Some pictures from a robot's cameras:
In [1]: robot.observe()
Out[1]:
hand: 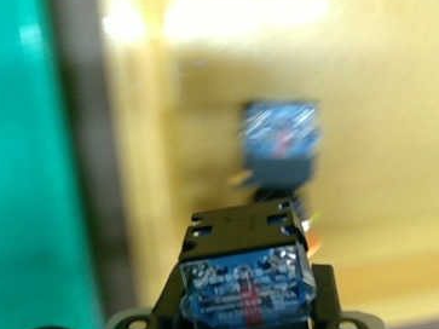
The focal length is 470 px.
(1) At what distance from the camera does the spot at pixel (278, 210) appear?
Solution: Roughly 15.9cm from the viewpoint.
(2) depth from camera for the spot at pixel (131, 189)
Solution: Close to 25.1cm.
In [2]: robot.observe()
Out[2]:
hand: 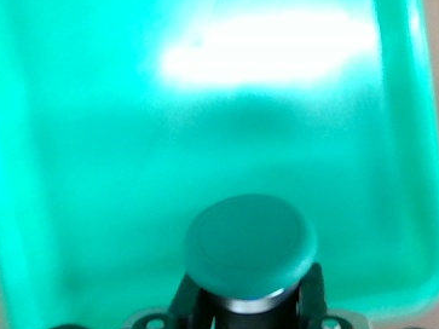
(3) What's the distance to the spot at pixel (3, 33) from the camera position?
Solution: The spot at pixel (3, 33) sits about 28.0cm away.
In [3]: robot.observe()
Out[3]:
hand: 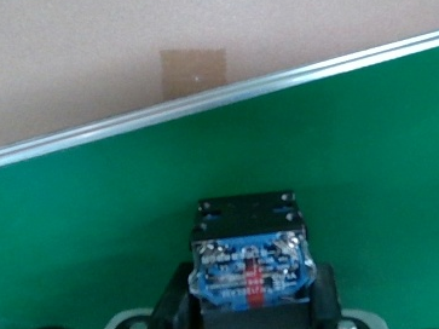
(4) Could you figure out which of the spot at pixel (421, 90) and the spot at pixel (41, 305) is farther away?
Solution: The spot at pixel (41, 305) is deeper.
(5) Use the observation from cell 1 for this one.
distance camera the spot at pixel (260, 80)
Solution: 24.1cm from the camera.
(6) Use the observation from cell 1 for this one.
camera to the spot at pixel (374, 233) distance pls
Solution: 26.4cm from the camera.
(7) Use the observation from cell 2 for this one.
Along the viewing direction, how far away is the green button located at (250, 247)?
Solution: Approximately 13.7cm.
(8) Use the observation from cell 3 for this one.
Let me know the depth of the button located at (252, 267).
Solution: Roughly 13.5cm from the viewpoint.
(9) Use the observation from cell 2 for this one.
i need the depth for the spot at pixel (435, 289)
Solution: Its depth is about 26.1cm.
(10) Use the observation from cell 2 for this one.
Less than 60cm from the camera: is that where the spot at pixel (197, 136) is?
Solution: yes
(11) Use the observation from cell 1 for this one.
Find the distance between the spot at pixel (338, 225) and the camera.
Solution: Depth: 26.2cm.
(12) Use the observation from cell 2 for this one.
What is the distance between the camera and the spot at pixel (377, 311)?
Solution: Depth: 26.7cm.
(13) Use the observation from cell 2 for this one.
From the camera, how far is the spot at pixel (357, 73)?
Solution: That's 26.6cm.
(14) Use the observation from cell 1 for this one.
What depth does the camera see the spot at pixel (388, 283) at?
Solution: Roughly 25.4cm.
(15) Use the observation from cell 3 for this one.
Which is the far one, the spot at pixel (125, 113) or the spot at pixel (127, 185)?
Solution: It's the spot at pixel (125, 113).
